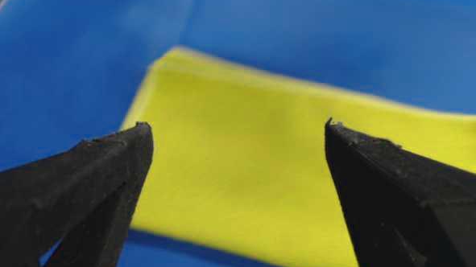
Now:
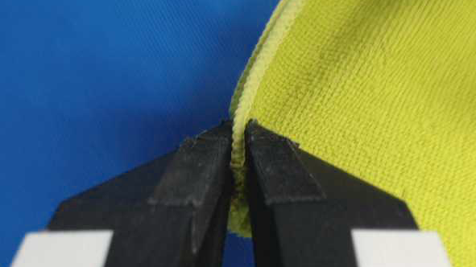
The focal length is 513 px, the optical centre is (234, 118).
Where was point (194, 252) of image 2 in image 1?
on the gripper
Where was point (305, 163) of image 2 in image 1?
on the gripper
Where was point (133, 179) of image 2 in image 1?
on the gripper
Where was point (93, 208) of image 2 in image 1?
on the gripper
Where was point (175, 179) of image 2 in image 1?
on the gripper
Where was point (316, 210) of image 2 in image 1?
on the gripper
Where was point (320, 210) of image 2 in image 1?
on the gripper
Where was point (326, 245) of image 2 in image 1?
on the gripper
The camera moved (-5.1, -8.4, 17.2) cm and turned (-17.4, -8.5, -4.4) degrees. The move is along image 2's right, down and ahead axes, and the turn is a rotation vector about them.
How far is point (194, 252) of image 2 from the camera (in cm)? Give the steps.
Same point in image 1: it moves with the camera, so can't triangulate
Depth by eye ≈ 8.7 cm
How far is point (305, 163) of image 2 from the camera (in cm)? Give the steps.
Same point in image 1: it moves with the camera, so can't triangulate
Depth by eye ≈ 11.6 cm
